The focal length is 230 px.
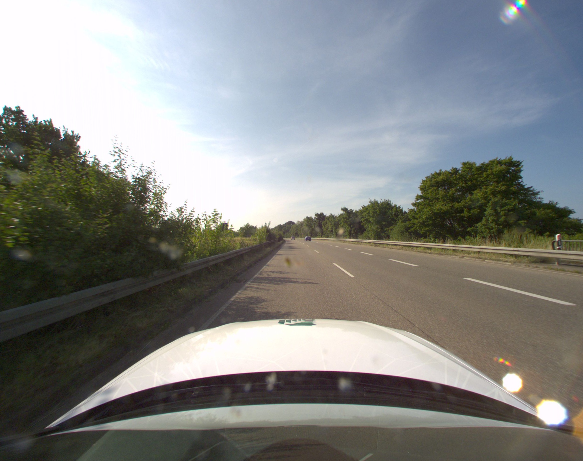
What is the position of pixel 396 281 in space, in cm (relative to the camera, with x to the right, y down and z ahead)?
(345, 166, 740)

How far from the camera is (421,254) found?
16.6 m

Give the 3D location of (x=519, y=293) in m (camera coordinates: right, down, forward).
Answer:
(5.81, 1.58, 5.72)

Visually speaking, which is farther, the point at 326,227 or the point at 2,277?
the point at 326,227

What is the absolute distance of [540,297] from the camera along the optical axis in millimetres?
5250

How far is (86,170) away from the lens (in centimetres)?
427

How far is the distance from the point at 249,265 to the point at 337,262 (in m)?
4.98

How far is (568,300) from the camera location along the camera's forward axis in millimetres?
4998

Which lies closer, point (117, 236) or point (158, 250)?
point (117, 236)

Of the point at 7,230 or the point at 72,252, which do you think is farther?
the point at 72,252

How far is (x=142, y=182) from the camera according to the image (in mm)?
4691

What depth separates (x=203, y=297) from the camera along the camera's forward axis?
5.45 m

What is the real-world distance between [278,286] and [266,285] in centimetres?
39

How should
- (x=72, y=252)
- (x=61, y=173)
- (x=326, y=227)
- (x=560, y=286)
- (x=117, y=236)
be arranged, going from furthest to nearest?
(x=326, y=227) > (x=61, y=173) > (x=560, y=286) > (x=117, y=236) > (x=72, y=252)

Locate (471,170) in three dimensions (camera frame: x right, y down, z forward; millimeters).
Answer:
(19762, -6493, 24762)

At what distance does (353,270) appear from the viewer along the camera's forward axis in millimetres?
9764

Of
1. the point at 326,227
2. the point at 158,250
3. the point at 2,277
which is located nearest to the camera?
the point at 2,277

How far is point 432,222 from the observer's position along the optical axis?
22.7 m

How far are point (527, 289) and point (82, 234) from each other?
984 cm

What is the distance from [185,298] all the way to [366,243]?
101ft

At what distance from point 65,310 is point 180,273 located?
2.90 meters

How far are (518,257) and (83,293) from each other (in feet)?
52.9

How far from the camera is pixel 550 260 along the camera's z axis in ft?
34.2
